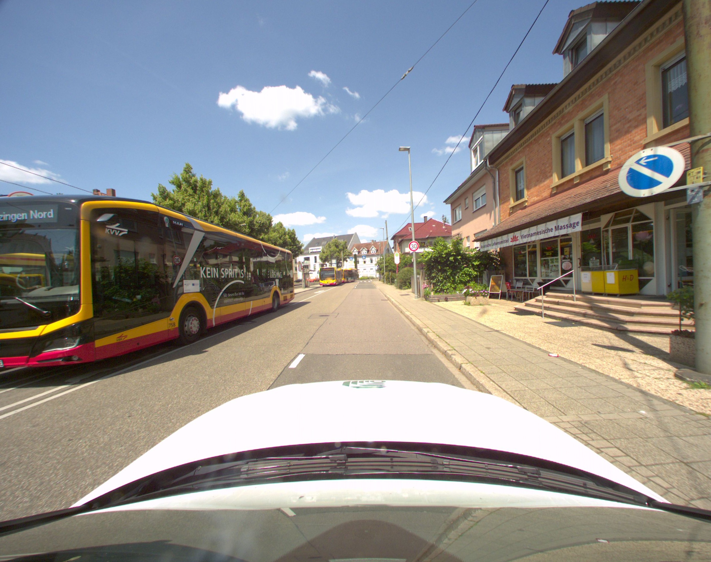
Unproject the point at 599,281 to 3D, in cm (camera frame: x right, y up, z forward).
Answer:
(687, -7, 764)

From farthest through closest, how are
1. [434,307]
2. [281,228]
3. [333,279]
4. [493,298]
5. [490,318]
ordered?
[281,228]
[333,279]
[493,298]
[434,307]
[490,318]

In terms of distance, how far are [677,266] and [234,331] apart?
12.2 metres

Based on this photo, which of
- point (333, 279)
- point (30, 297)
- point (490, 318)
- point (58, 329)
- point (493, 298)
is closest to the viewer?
point (58, 329)

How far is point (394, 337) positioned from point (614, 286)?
6168 millimetres

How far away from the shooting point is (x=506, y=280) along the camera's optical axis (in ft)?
45.9

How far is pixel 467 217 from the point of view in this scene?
19.5 m

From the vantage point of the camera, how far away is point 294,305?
1553cm

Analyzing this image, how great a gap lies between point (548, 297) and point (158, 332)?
441 inches

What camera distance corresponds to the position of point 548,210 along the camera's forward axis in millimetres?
9007

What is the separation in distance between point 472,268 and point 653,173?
1117cm

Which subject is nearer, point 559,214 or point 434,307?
point 559,214

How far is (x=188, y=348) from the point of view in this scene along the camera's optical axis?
6.30m

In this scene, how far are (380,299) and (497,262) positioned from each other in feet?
25.1

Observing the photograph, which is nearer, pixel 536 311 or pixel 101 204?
pixel 101 204

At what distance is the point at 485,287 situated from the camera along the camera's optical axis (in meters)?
14.0

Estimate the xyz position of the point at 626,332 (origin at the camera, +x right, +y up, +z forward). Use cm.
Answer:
(559, -110, 559)

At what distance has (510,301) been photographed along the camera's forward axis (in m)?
11.8

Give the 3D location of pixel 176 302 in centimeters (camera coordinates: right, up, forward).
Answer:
(-421, -51, 609)

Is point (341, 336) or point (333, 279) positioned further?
point (333, 279)

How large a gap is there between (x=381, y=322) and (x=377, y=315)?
61.2 inches

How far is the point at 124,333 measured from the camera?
4.77 metres

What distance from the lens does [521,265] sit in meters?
12.9
